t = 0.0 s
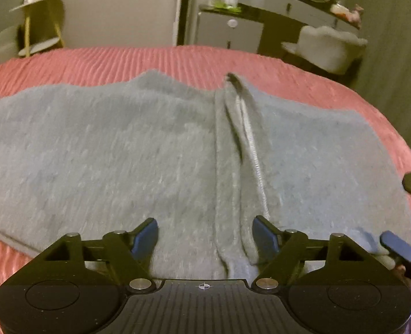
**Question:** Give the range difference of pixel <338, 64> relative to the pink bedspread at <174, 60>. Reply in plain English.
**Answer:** Along the optical axis, pixel <338, 64> is offset behind the pink bedspread at <174, 60> by 0.647 m.

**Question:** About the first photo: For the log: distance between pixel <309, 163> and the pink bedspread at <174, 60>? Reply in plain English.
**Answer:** From pixel <309, 163> to the pink bedspread at <174, 60> it is 0.324 m.

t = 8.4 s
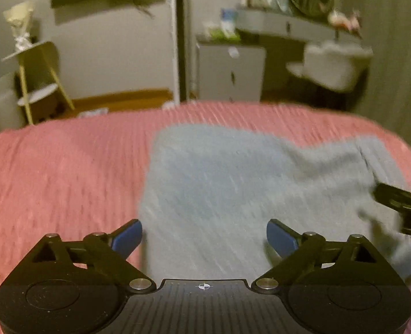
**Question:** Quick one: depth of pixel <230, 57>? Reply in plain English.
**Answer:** Pixel <230, 57> is at a depth of 1.127 m.

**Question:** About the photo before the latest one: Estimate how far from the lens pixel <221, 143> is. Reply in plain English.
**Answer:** Looking through the camera, pixel <221, 143> is about 0.220 m away.

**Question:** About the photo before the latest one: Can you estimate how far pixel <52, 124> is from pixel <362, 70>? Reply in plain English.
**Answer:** From pixel <362, 70> to pixel <52, 124> it is 1.693 m.

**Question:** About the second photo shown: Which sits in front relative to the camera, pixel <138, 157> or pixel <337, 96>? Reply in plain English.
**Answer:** Between pixel <138, 157> and pixel <337, 96>, the one that comes first in depth is pixel <138, 157>.

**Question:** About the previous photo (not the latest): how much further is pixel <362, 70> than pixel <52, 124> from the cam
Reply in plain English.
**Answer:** Compared with pixel <52, 124>, pixel <362, 70> is farther from the lens by 0.908 m.

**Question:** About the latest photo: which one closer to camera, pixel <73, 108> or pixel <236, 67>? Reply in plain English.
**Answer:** Comparing pixel <73, 108> and pixel <236, 67>, the smaller distance from the camera belongs to pixel <236, 67>.

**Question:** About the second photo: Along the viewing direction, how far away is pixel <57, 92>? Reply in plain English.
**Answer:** Pixel <57, 92> sits 1.398 m from the camera.

